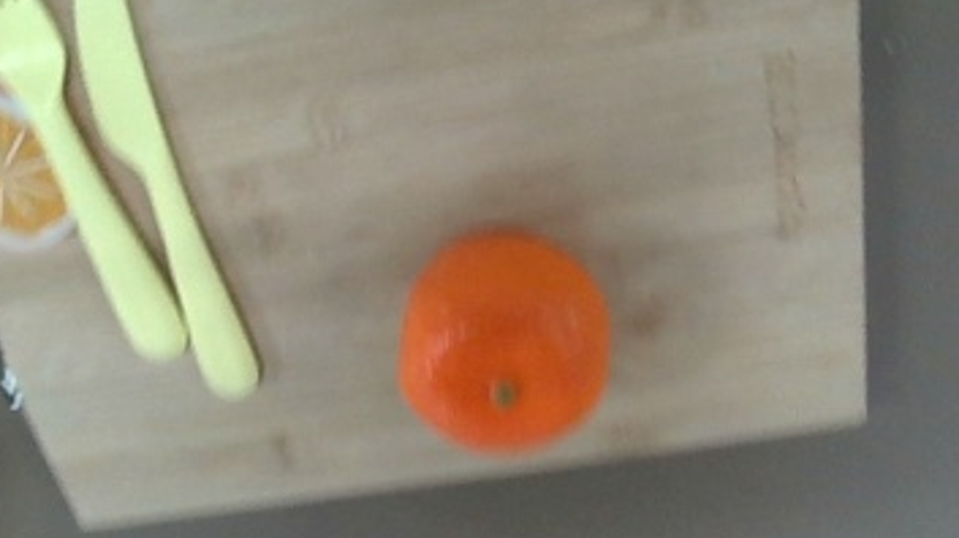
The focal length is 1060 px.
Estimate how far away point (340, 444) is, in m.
0.420
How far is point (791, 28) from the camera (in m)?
0.338
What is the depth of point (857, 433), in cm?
42.9
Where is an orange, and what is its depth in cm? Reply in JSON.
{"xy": [501, 362], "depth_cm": 33.5}
